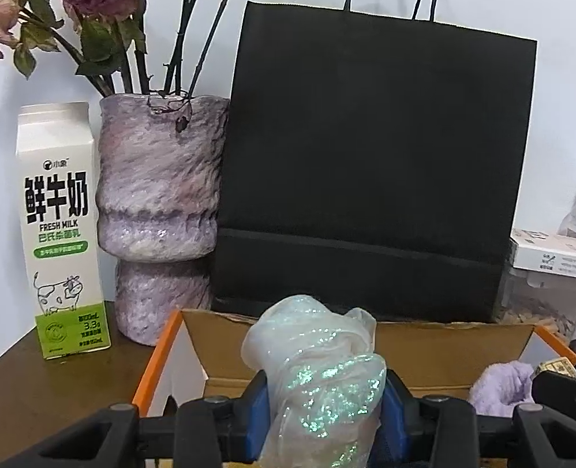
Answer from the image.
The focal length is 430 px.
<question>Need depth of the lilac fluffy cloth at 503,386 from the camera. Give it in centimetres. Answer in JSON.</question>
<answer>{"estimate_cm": 27.2}</answer>
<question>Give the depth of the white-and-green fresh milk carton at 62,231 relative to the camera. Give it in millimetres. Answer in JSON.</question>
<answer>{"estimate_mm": 343}</answer>
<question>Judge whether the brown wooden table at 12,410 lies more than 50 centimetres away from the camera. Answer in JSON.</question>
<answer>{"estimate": false}</answer>
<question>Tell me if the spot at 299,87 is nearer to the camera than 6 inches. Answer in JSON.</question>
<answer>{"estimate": false}</answer>
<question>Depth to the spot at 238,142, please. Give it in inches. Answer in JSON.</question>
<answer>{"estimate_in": 13.9}</answer>
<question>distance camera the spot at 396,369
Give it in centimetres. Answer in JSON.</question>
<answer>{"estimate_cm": 35.3}</answer>
